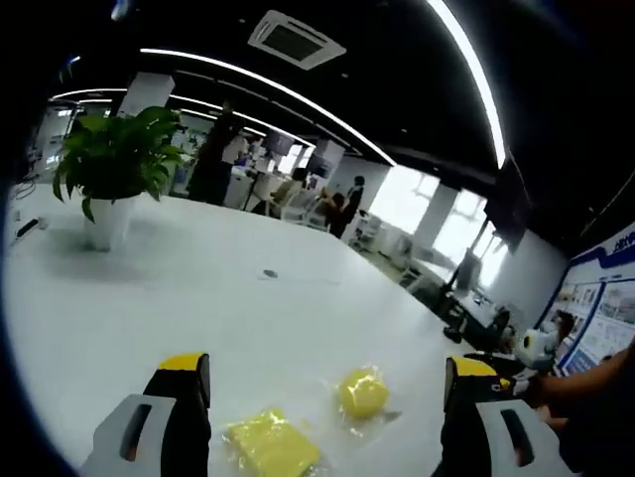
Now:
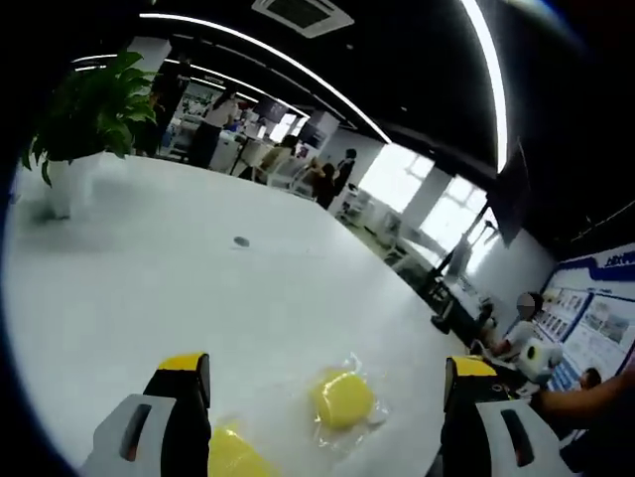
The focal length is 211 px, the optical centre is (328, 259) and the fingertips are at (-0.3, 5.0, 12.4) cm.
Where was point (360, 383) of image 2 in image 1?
[379, 380]
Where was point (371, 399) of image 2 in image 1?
[387, 393]
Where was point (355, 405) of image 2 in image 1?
[375, 397]
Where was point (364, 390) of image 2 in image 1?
[382, 385]
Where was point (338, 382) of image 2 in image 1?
[361, 379]
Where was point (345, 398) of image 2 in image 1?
[367, 392]
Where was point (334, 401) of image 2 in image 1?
[358, 394]
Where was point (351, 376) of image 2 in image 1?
[372, 374]
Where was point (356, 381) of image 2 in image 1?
[376, 378]
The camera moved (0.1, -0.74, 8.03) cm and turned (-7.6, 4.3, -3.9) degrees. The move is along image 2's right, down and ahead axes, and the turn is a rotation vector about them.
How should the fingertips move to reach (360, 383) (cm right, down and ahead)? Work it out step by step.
Same point in image 1: (379, 380)
Lens distortion: too large to triangulate
Depth by eye ≈ 25.3 cm
Right of the camera ≈ 4.5 cm
Down from the camera ≈ 17.1 cm
From the fingertips = (right, down, depth) − fingertips = (4.5, 17.1, 25.3) − (-0.3, 5.0, 12.4) = (4.8, 12.1, 12.9) cm
Between the fingers? no
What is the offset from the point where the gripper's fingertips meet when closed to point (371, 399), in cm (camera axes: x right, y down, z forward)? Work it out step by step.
Same point in image 1: (387, 393)
Lens distortion: large, but it mostly cancels out here
With the camera's turn undone = (387, 393) rotated by (7.6, -4.3, 3.9) degrees = (359, 358)
Disparity in y = 358 − 399 = -41 px
Pixels from centre = 358 − 259 = 99 px
Depth = (focal length × move down − pixels from centre × move ahead) ÷ disparity = (211 × (-0.74) − 99 × 8.03) ÷ (-41) = (-156.14 − 794.97) ÷ (-41) = -951.11 ÷ (-41) = 23.2 cm
Right of the camera ≈ 5.8 cm
Down from the camera ≈ 18.8 cm
From the fingertips = (right, down, depth) − fingertips = (5.8, 18.8, 23.2) − (-0.3, 5.0, 12.4) = (6.1, 13.8, 10.8) cm
Between the fingers? no
